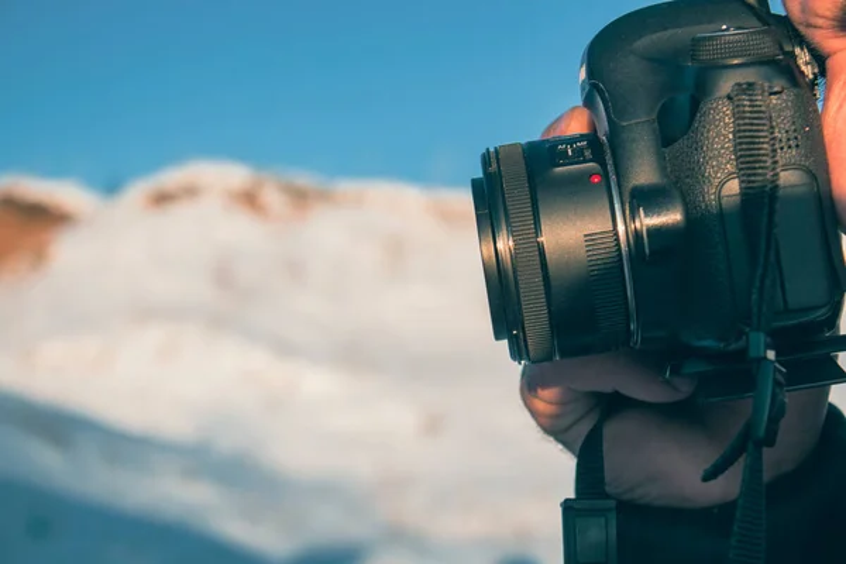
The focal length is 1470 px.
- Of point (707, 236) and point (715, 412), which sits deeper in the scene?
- Point (715, 412) sits farther back.
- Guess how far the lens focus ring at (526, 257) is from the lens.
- Depth: 17.8 inches.
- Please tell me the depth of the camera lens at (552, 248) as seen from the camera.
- Roughly 17.7 inches from the viewpoint.
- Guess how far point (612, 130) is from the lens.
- Its depth is about 17.8 inches.
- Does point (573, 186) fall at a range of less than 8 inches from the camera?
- No.
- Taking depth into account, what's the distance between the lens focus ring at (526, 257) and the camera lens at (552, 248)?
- Roughly 0.3 inches.
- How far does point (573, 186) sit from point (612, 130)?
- Around 0.8 inches, point to point.
